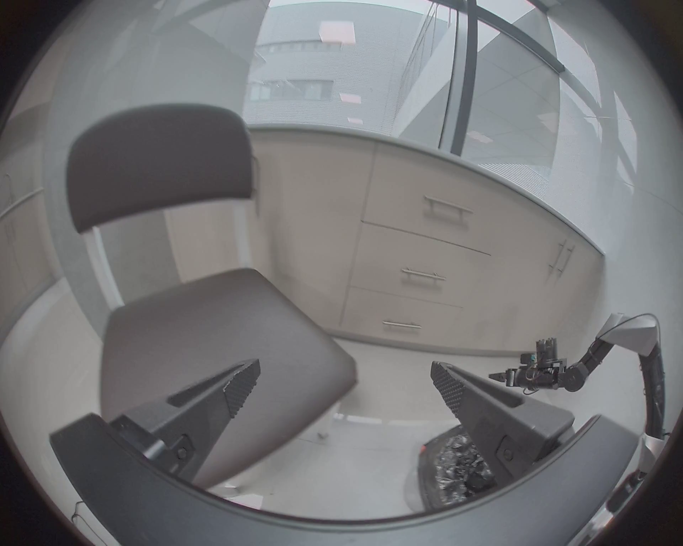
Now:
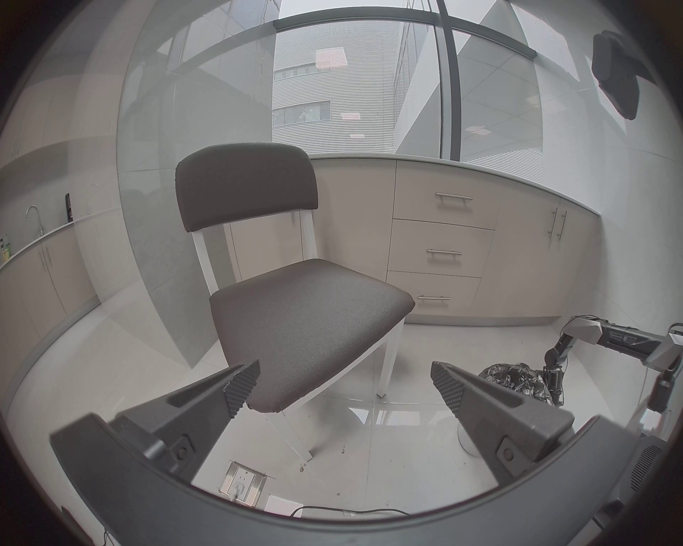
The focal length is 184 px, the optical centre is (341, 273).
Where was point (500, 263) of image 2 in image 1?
[488, 293]
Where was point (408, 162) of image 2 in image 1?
[394, 149]
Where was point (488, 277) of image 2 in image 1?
[472, 307]
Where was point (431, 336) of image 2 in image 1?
[394, 362]
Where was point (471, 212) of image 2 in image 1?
[466, 228]
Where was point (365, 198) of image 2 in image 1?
[328, 190]
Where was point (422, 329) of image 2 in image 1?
[385, 352]
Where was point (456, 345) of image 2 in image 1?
[421, 376]
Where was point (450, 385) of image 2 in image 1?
on the gripper
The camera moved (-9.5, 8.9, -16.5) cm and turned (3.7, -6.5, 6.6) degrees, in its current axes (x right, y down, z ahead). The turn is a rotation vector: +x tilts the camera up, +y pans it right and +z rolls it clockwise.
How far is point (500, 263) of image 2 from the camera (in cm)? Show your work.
Same point in image 1: (488, 293)
Lens distortion: too large to triangulate
Depth by eye ≈ 67.4 cm
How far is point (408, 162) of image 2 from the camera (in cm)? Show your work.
Same point in image 1: (394, 149)
Lens distortion: too large to triangulate
Depth by eye ≈ 58.2 cm
